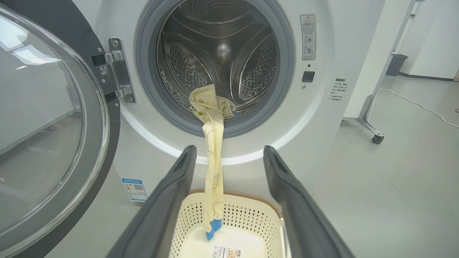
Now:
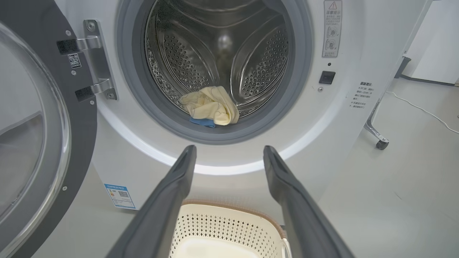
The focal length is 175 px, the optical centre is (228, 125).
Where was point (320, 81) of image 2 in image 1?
[303, 80]
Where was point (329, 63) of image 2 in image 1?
[309, 65]
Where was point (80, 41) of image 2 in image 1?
[107, 55]
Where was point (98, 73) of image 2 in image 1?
[119, 81]
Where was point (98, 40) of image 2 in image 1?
[121, 54]
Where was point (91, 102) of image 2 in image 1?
[116, 104]
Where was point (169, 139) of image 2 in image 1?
[179, 135]
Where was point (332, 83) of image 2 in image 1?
[312, 81]
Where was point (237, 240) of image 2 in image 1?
[241, 226]
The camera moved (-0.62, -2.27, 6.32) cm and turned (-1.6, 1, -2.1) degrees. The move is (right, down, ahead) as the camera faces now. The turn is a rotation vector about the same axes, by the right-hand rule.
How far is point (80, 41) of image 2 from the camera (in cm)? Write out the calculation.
Match in image 1: (107, 55)
Lens distortion: too large to triangulate
Depth by eye ≈ 25.4 cm
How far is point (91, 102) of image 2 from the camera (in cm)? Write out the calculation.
Match in image 1: (116, 104)
Lens distortion: small
With the camera's turn undone = (116, 104) rotated by (1.6, -1, 2.1) degrees = (112, 95)
Disparity in x = 112 - 91 = 21 px
Pixels from centre = 112 - 228 = -116 px
Depth = (focal length · move right - pixels from centre · move ahead) / disparity = (175 · (-0.62) - (-116) · 6.32) / 21 = (-108.5 - (-733.12)) / 21 = 624.62 / 21 = 29.7 cm
